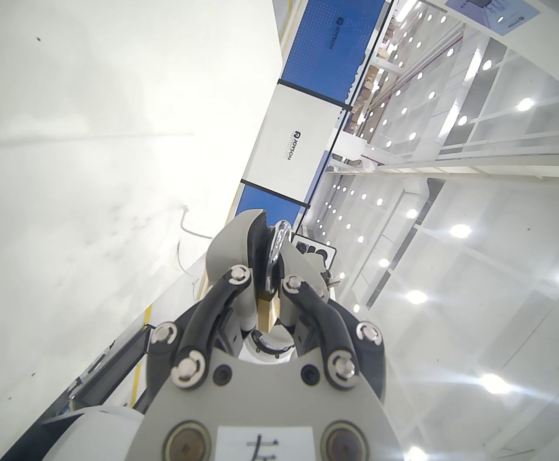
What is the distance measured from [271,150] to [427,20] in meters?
12.29

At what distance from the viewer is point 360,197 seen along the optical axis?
11733mm

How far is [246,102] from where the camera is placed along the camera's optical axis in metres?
0.43

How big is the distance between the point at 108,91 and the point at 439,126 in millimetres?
11345

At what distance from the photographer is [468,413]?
480.8cm

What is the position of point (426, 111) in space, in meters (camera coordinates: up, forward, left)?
(5.265, 8.796, -6.856)

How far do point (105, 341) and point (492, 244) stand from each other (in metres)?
8.94

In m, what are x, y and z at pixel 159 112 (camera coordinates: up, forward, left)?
(0.122, 0.209, 0.116)

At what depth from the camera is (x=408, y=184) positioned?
972.1 cm

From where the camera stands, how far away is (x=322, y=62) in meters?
2.56

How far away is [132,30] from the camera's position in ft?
0.47

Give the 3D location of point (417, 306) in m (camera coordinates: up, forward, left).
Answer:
(-2.832, 7.539, -5.422)

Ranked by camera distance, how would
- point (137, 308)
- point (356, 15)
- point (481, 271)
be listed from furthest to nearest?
point (481, 271), point (356, 15), point (137, 308)

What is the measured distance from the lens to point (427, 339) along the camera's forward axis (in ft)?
21.88

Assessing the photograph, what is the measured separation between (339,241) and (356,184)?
340.6cm

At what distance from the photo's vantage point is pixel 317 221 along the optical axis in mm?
12162

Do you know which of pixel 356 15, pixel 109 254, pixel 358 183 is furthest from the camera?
pixel 358 183

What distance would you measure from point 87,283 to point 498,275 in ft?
28.14

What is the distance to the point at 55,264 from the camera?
0.542 ft

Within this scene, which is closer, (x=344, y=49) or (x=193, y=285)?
(x=344, y=49)

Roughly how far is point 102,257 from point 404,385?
31.014 ft

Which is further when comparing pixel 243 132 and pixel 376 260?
pixel 376 260
